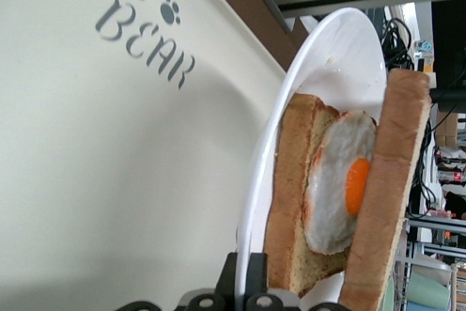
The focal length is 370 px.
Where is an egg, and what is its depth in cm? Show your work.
Position in the image: (339, 184)
Edges: (320, 252), (353, 110)
Size in the image = √((353 - 320)² + (252 - 110)²) = 146 px
True size ≈ 7.3 cm
Depth = focal length · true size / size in the image = 370 · 7.3 / 146 = 18.5 cm
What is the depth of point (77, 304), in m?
0.20
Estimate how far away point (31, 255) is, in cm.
17.6
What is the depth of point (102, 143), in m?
0.21
